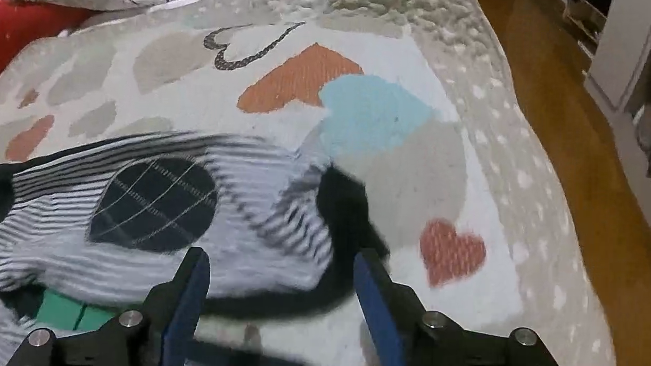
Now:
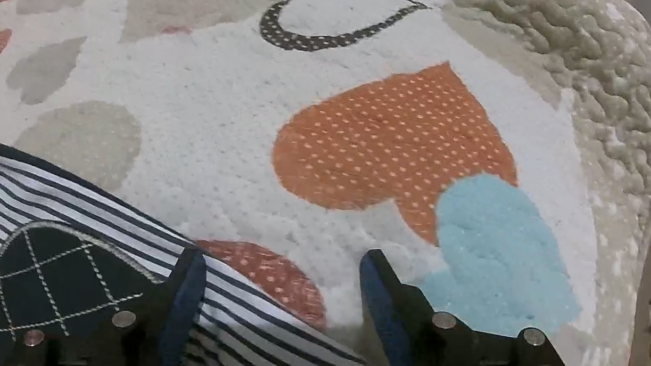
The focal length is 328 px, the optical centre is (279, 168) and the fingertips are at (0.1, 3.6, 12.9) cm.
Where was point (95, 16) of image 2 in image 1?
[115, 89]
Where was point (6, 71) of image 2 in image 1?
[65, 132]
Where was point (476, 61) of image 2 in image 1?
[337, 36]
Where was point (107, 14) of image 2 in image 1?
[124, 85]
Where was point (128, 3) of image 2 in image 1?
[135, 77]
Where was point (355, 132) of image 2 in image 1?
[274, 86]
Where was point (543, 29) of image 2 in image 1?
[377, 0]
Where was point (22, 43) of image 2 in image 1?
[66, 117]
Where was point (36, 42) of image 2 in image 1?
[79, 113]
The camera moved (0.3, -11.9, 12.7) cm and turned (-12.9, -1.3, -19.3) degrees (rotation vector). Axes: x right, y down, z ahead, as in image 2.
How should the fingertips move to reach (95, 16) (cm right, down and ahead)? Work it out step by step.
Match in image 1: (115, 89)
Lens distortion: too large to triangulate
Depth by eye: about 20.0 cm
Right of the camera: about -13.9 cm
Down from the camera: about -11.5 cm
Offset = (right, down, depth) - fingertips = (-13.9, -11.5, 20.0) - (0.1, 3.6, 12.9) = (-14.0, -15.1, 7.1) cm
Would closing now pinch that exact spot? no
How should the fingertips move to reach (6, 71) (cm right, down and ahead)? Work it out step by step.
Match in image 1: (65, 132)
Lens distortion: too large to triangulate
Depth by eye: about 17.6 cm
Right of the camera: about -20.8 cm
Down from the camera: about -7.4 cm
Offset = (right, down, depth) - fingertips = (-20.8, -7.4, 17.6) - (0.1, 3.6, 12.9) = (-20.9, -11.0, 4.7) cm
Would closing now pinch that exact spot? no
